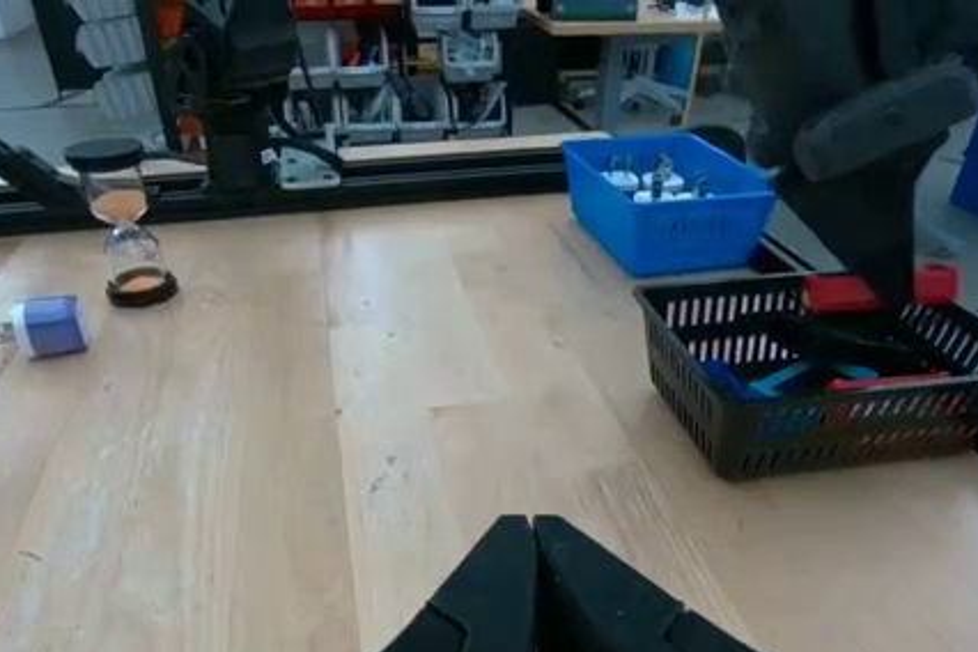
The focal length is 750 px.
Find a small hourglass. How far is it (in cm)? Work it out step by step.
Location: (102, 159)
Opposite edges: (101, 142), (142, 306)
Size in the image = √((142 - 101)² + (306 - 142)²) = 169 px
True size ≈ 10.4 cm
Depth = focal length × true size / size in the image = 750 × 10.4 / 169 = 46.2 cm
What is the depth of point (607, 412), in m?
0.388
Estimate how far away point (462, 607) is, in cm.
7.5
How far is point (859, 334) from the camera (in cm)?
39.0
